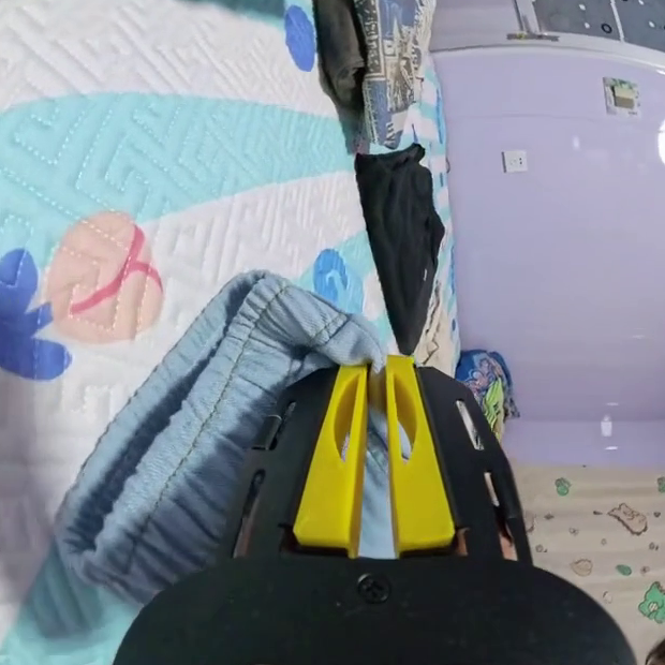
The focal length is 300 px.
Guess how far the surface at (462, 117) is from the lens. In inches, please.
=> Around 49.0 in.
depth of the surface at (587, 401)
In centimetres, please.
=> Roughly 175.9 cm.
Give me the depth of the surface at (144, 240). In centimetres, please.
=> Close to 13.9 cm.
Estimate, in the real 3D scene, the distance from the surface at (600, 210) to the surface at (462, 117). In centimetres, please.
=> The distance is about 90.9 cm.
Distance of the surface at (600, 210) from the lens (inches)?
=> I'd say 45.3 in.
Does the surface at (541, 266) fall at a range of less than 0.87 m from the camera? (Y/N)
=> N
